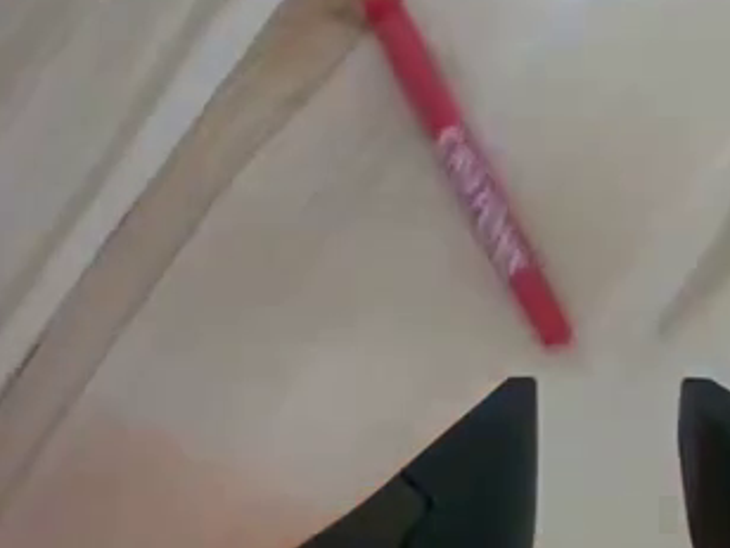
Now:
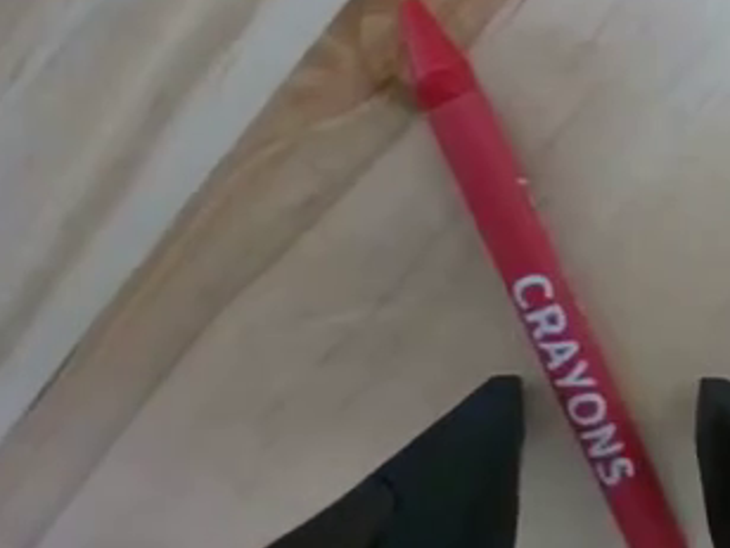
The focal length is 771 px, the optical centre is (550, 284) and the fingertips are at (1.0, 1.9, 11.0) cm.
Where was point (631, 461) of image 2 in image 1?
[522, 256]
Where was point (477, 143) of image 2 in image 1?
[409, 45]
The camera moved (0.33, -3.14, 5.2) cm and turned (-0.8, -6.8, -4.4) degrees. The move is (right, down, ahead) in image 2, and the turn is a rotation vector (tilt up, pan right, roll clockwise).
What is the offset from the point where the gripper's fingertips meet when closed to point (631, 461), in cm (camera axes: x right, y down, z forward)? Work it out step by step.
Match in image 1: (522, 256)
Lens distortion: small
Without the rotation = (522, 256) rotated by (0.8, 6.8, 4.4) degrees = (616, 247)
Parallax in y = 247 - 461 = -214 px
Pixels from centre = 247 - 284 = -37 px
Depth = (focal length * move down - pixels from centre * move ahead) / parallax = (771 * (-3.14) - (-37) * 5.2) / (-214) = (-2420.94 - (-192.4)) / (-214) = -2228.54 / (-214) = 10.4 cm
Right of the camera = (x - centre x) * depth / focal length = (631 - 550) * 10.4 / 771 = 1.1 cm
Down from the camera = (y - centre y) * depth / focal length = (461 - 284) * 10.4 / 771 = 2.4 cm
From the fingertips = (right, down, depth) - fingertips = (1.1, 2.4, 10.4) - (1.0, 1.9, 11.0) = (0.1, 0.5, -0.6) cm
Is that point where the fingertips would close? yes
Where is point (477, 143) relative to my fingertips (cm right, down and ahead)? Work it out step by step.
Match in image 1: (409, 45)
Lens distortion: small
Without the rotation = (409, 45) rotated by (0.8, 6.8, 4.4) degrees = (520, 30)
Parallax in y = 30 - 143 = -113 px
Pixels from centre = 30 - 284 = -254 px
Depth = (focal length * move down - pixels from centre * move ahead) / parallax = (771 * (-3.14) - (-254) * 5.2) / (-113) = (-2420.94 - (-1320.8)) / (-113) = -1100.14 / (-113) = 9.7 cm
Right of the camera = (x - centre x) * depth / focal length = (477 - 550) * 9.7 / 771 = -0.9 cm
Down from the camera = (y - centre y) * depth / focal length = (143 - 284) * 9.7 / 771 = -1.8 cm
From the fingertips = (right, down, depth) - fingertips = (-0.9, -1.8, 9.7) - (1.0, 1.9, 11.0) = (-1.9, -3.7, -1.3) cm
Is that point where the fingertips would close? no
